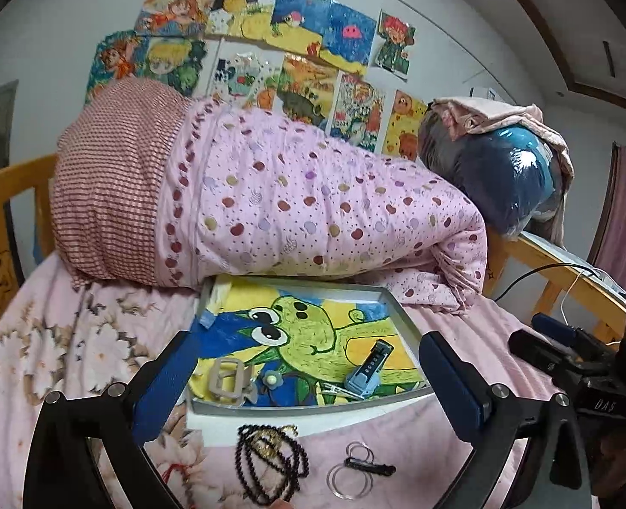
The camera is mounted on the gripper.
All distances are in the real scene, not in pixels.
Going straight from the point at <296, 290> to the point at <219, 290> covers 0.142 m.
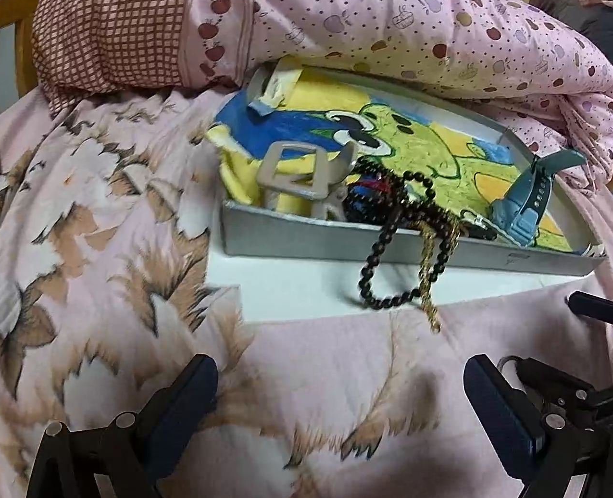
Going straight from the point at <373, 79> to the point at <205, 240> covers 0.276 m.
